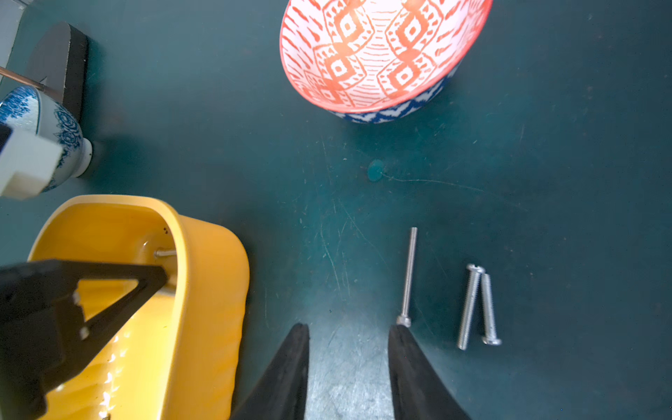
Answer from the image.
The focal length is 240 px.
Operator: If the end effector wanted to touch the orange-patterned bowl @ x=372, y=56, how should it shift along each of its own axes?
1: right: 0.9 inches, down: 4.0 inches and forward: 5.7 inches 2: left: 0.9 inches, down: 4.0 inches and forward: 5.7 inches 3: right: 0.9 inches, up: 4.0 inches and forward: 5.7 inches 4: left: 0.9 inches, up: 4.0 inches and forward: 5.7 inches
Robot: 3
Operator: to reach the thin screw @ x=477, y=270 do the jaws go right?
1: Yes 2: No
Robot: 1
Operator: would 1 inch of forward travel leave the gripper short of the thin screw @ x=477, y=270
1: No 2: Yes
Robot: 2
